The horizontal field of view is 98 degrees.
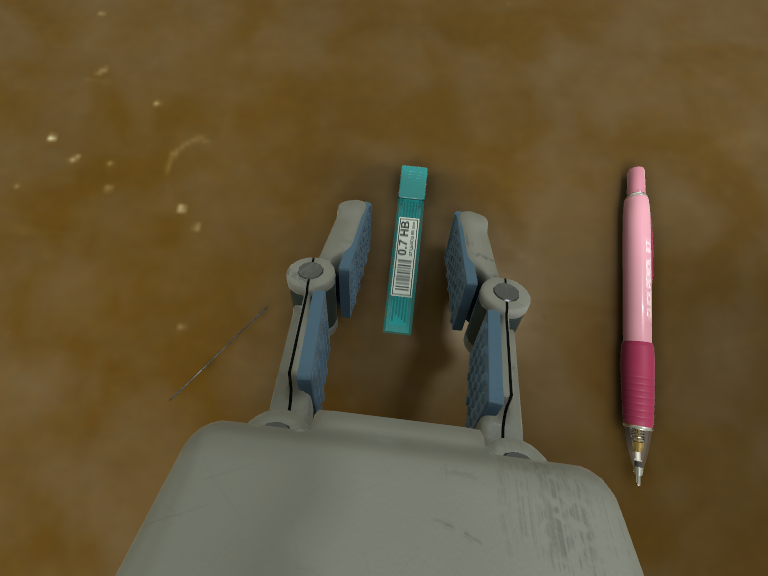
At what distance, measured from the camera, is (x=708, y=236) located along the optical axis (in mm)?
167

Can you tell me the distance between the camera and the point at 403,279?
156mm

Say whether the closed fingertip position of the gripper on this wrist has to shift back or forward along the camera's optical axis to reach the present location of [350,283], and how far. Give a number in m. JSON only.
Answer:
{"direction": "back", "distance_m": 0.023}

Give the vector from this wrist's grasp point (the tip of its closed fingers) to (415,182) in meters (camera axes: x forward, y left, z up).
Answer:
(0.031, -0.006, 0.037)

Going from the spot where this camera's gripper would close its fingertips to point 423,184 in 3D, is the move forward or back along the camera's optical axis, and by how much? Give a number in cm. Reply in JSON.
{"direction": "forward", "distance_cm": 3.1}

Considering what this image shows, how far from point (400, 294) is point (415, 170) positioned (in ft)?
0.209

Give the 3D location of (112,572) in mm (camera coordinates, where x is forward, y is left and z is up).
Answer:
(138, 112, -117)

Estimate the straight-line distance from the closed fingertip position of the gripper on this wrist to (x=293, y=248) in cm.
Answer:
6.3

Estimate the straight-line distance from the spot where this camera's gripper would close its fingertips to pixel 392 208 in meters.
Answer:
0.043

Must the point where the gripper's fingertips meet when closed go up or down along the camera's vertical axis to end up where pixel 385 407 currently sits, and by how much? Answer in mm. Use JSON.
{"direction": "down", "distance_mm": 69}

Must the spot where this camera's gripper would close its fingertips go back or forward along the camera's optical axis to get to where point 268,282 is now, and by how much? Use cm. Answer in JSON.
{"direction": "forward", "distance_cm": 2.7}

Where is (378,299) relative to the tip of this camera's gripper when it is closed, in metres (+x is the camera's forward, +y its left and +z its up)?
(0.025, 0.012, -0.021)

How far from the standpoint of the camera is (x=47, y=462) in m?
0.146

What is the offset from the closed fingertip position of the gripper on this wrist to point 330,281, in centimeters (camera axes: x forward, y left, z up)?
(-3.4, 2.6, -1.3)

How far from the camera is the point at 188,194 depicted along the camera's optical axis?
6.75 inches

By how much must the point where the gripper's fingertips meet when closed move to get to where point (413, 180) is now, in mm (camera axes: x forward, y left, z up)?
(31, -5, 38)

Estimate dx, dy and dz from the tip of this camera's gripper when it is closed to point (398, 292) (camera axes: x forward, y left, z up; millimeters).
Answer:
(20, 3, -17)

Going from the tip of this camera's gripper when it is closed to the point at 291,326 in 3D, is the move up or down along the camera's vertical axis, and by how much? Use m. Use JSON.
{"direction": "down", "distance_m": 0.026}
